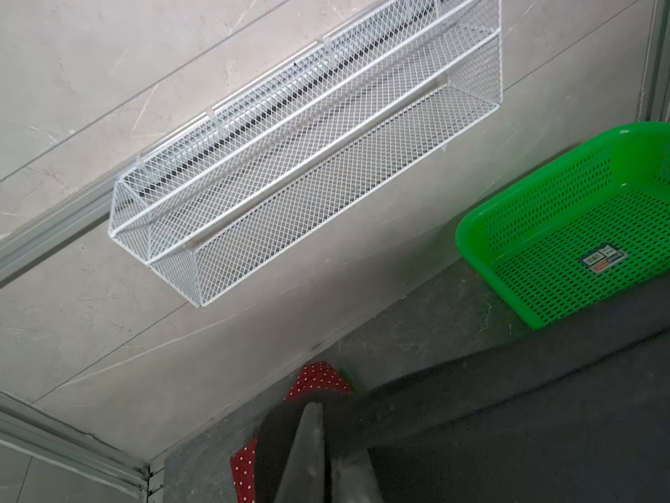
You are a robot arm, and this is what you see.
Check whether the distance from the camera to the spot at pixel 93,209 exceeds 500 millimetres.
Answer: no
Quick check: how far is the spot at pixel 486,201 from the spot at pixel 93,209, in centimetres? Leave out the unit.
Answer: 56.4
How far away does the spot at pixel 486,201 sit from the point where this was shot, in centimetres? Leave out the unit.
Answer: 56.8
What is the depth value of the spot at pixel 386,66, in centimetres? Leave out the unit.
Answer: 38.9
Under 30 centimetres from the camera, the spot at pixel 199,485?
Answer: no
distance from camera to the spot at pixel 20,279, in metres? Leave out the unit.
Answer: 0.411
